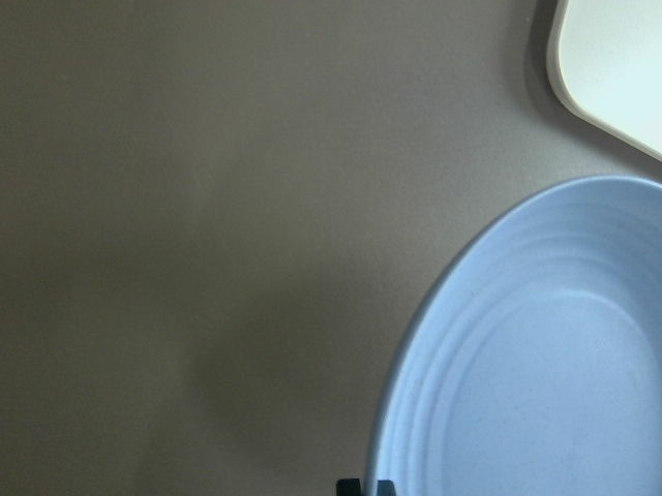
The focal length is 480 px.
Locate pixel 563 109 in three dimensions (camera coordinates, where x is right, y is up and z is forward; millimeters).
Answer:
(137, 84, 285)

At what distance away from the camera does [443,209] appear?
250mm

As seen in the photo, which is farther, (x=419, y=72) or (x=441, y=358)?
(x=419, y=72)

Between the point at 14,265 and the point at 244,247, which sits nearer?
the point at 14,265

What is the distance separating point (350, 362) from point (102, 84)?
0.16 metres

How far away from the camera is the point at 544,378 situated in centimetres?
18.9

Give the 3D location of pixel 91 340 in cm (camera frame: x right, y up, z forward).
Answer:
(-9.6, -3.6, 19.1)

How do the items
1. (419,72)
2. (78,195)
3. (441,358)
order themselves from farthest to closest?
(419,72) > (78,195) > (441,358)

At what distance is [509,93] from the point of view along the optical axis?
267 mm

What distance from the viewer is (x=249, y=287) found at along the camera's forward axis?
215mm

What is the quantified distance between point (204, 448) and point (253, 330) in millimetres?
55

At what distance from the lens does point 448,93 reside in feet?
0.82

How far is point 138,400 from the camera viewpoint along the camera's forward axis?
0.20 metres

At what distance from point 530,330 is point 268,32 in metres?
0.17

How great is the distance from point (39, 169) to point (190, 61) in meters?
0.07

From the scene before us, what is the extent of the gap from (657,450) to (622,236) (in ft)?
0.33

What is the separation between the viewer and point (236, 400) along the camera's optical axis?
215 mm

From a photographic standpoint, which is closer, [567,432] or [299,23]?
[567,432]

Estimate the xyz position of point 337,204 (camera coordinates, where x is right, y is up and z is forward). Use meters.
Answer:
(0.003, 0.022, 0.226)

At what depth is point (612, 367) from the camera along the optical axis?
7.96 inches

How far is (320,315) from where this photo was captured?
8.91 inches

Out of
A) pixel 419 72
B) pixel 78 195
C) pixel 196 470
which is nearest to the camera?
pixel 78 195

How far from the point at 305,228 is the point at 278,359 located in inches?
2.41
